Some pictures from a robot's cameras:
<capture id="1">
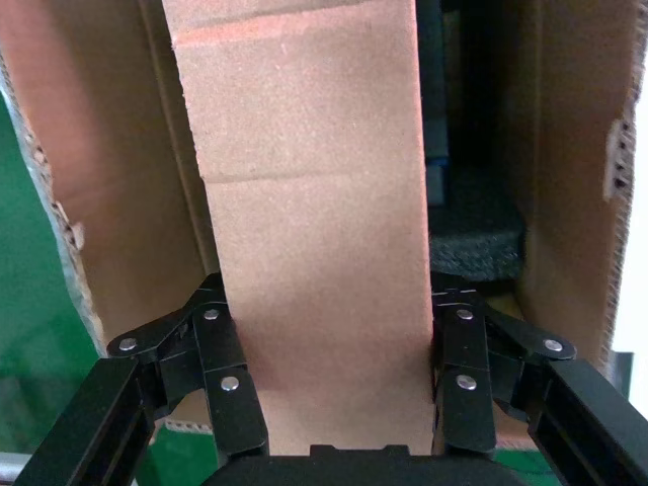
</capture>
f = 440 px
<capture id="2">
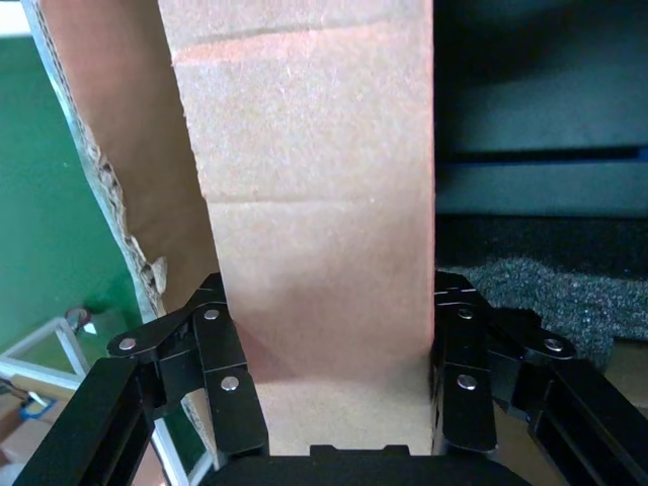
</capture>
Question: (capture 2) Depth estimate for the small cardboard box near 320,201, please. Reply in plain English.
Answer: That's 110 mm.

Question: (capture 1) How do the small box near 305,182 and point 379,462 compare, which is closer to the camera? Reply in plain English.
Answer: Point 379,462 is in front.

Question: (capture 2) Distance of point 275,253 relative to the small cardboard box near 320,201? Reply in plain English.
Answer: Straight line: 19 mm.

